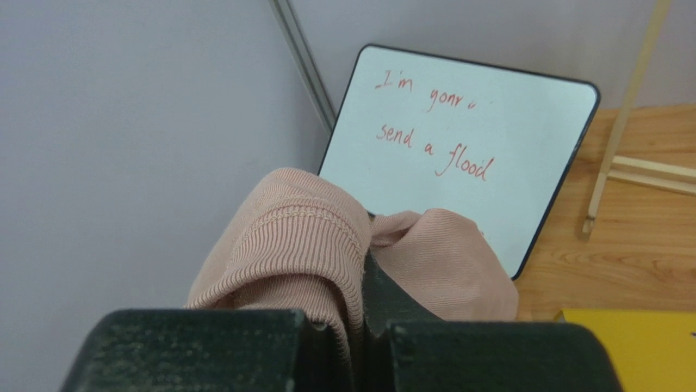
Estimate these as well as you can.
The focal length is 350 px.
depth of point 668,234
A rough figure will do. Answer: about 0.51 meters
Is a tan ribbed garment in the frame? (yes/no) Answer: yes
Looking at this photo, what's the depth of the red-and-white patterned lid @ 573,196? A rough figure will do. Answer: no red-and-white patterned lid visible
